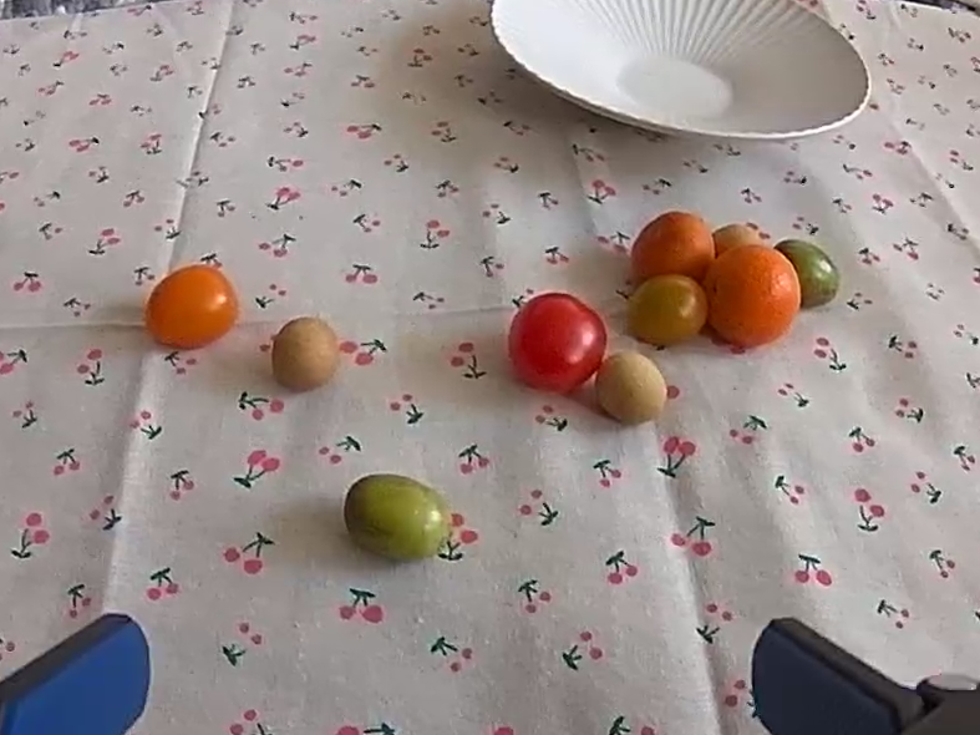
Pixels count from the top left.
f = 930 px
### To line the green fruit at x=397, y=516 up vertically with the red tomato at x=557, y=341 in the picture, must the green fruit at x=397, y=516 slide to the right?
yes

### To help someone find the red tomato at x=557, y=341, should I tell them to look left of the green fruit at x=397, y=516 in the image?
no

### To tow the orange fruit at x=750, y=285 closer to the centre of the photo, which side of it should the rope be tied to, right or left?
left

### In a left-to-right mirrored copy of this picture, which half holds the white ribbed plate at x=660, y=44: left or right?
left

